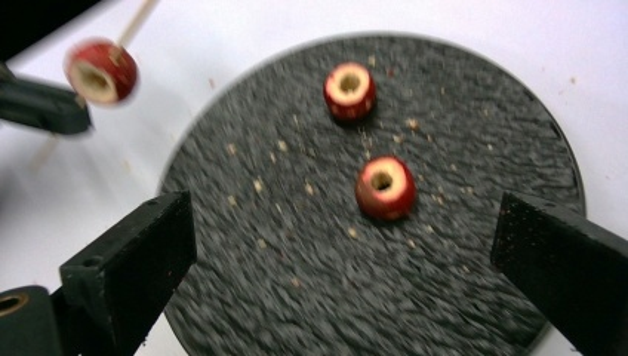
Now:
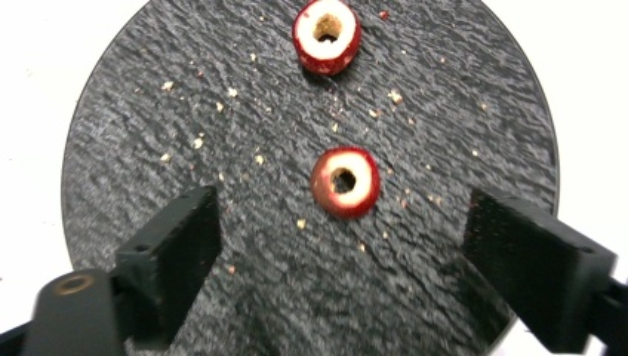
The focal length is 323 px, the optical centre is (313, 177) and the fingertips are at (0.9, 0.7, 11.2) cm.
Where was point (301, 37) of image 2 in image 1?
[330, 92]
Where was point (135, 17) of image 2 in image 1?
[205, 110]
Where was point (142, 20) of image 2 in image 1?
[209, 113]
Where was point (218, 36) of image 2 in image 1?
[267, 110]
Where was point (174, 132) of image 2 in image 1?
[239, 185]
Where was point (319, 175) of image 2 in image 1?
[361, 181]
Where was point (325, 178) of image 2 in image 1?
[366, 182]
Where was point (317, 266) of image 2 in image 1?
[372, 268]
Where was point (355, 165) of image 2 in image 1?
[389, 166]
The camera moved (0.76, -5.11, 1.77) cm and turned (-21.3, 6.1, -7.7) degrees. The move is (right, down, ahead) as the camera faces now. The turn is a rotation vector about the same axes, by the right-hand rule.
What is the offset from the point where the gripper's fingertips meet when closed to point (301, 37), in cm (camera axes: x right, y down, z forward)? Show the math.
Match in image 1: (330, 92)
Lens distortion: small
Without the rotation = (330, 92) rotated by (21.3, -6.1, 7.7) degrees = (318, -56)
Parallax in y = -56 − 37 = -93 px
Pixels from centre = -56 − 177 = -233 px
Depth = (focal length × move down − pixels from centre × move ahead) ÷ parallax = (323 × (-5.11) − (-233) × 1.77) ÷ (-93) = (-1650.53 − (-412.41)) ÷ (-93) = -1238.12 ÷ (-93) = 13.3 cm
Right of the camera = (x − centre x) × depth ÷ focal length = (301 − 313) × 13.3 ÷ 323 = -0.5 cm
Down from the camera = (y − centre y) × depth ÷ focal length = (37 − 177) × 13.3 ÷ 323 = -5.8 cm
Offset = (right, down, depth) − fingertips = (-0.5, -5.8, 13.3) − (0.9, 0.7, 11.2) = (-1.4, -6.5, 2.1) cm
Between the fingers? no
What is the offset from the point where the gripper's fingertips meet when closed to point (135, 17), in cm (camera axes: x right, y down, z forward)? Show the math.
Match in image 1: (205, 110)
Lens distortion: small
Without the rotation = (205, 110) rotated by (21.3, -6.1, 7.7) degrees = (163, -61)
Parallax in y = -61 − 17 = -78 px
Pixels from centre = -61 − 177 = -238 px
Depth = (focal length × move down − pixels from centre × move ahead) ÷ parallax = (323 × (-5.11) − (-238) × 1.77) ÷ (-78) = (-1650.53 − (-421.26)) ÷ (-78) = -1229.27 ÷ (-78) = 15.8 cm
Right of the camera = (x − centre x) × depth ÷ focal length = (135 − 313) × 15.8 ÷ 323 = -8.7 cm
Down from the camera = (y − centre y) × depth ÷ focal length = (17 − 177) × 15.8 ÷ 323 = -7.8 cm
Offset = (right, down, depth) − fingertips = (-8.7, -7.8, 15.8) − (0.9, 0.7, 11.2) = (-9.6, -8.5, 4.6) cm
Between the fingers? no
